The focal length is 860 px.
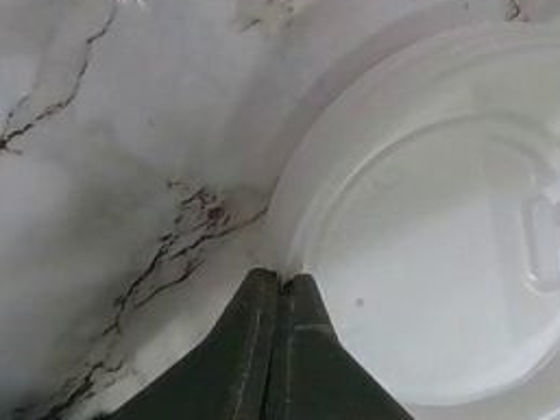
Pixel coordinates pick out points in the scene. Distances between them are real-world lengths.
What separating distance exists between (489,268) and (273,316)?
6.6 centimetres

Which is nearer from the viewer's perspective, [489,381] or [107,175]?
[107,175]

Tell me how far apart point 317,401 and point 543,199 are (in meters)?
0.10

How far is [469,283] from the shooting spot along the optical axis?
171mm

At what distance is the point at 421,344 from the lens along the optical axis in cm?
17.2

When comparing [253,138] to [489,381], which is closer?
[253,138]

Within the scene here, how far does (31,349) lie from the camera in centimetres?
15.3

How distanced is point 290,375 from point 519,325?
0.09m

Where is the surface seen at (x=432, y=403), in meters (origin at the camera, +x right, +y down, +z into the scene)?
(0.032, 0.040, 0.177)

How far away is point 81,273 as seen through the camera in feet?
0.50

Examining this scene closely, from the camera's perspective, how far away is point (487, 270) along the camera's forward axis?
17.1cm

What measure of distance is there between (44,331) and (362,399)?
80 millimetres

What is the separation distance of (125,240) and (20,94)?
0.106ft

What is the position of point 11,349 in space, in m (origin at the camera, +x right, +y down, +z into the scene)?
(-0.047, 0.024, 0.152)

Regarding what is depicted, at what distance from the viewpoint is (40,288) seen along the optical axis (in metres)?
0.15

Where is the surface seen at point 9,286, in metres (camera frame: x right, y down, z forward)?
(-0.046, 0.013, 0.147)

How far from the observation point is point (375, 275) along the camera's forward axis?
16.5 centimetres

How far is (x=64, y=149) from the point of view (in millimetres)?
143

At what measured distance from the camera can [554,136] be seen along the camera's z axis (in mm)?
163

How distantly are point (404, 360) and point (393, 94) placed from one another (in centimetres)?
5.4
